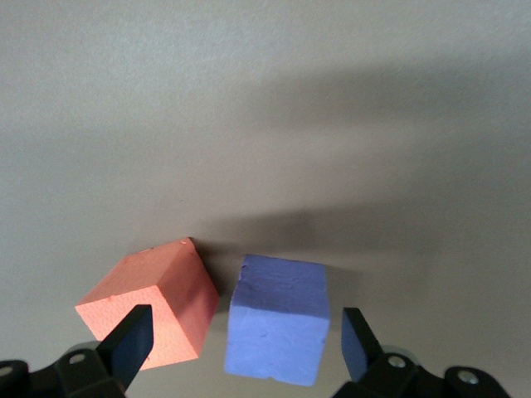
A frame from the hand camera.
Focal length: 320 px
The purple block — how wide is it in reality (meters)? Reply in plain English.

The purple block: about 0.060 m.

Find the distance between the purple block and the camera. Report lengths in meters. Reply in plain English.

0.192 m.

